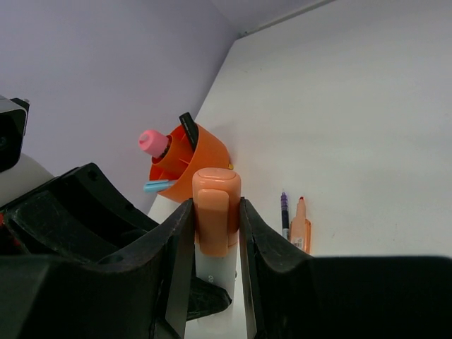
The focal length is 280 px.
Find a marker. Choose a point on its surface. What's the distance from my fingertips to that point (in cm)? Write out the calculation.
Where the fingertips would meet: pixel (217, 207), depth ~ 14.9 cm
Marker: pixel (191, 127), depth ~ 49.9 cm
Forward = object depth - fingertip depth = 49.9 - 14.9 = 35.0 cm
Right of the fingertips ~ -6.0 cm
Down from the fingertips ~ -9.8 cm
Distance = sqrt(forward**2 + right**2 + down**2) = sqrt(35.0**2 + (-6.0)**2 + (-9.8)**2) = 36.8 cm
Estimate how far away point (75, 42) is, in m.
0.579
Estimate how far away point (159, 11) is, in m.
0.671
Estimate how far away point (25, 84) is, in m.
0.540
